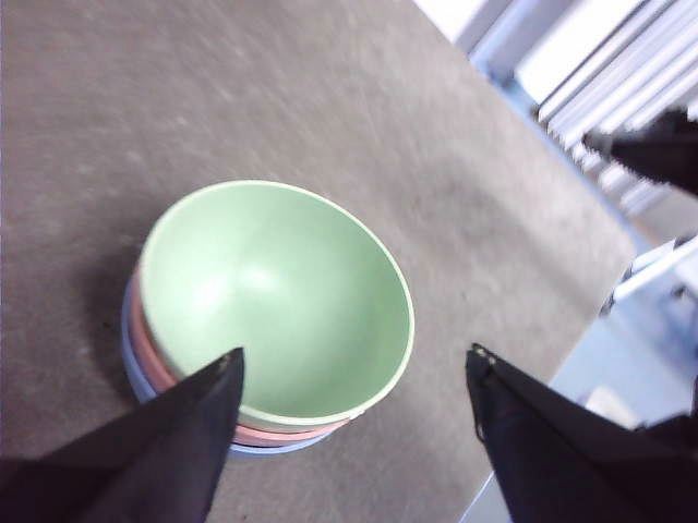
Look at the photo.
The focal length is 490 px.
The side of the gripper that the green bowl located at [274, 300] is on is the left.
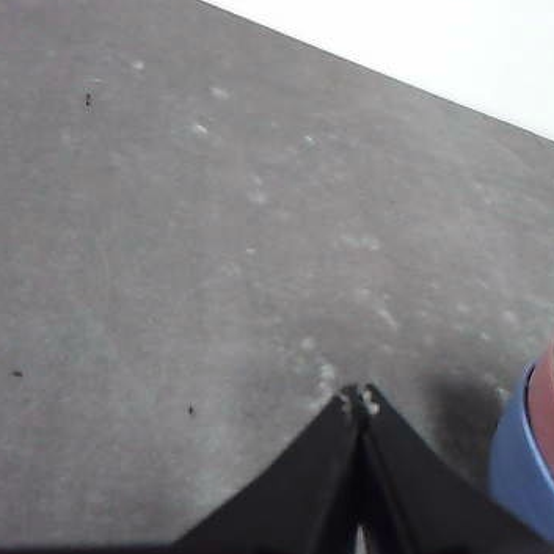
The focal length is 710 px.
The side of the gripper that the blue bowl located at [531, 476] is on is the right.
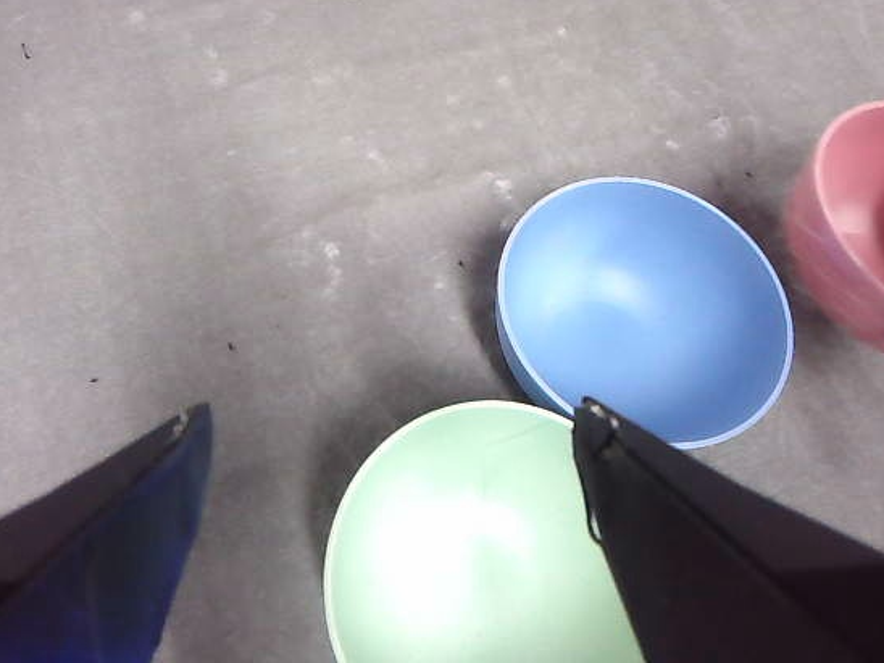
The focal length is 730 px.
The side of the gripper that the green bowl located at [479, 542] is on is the right.
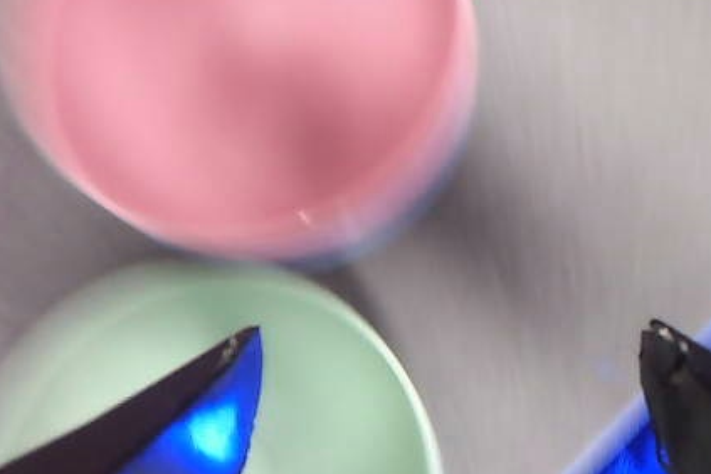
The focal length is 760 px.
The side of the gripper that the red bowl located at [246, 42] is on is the left.
